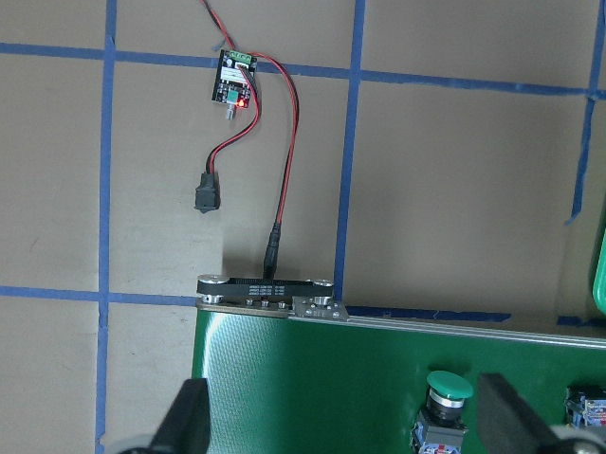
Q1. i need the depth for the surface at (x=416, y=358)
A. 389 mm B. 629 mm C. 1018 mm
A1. A

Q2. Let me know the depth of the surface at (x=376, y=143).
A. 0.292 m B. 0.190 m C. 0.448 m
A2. C

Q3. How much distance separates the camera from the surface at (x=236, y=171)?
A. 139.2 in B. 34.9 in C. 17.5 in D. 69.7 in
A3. C

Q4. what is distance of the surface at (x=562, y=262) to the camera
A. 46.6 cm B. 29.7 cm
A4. A

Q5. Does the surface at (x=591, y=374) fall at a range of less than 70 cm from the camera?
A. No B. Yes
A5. B

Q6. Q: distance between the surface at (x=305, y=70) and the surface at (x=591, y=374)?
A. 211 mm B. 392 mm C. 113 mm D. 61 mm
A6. B

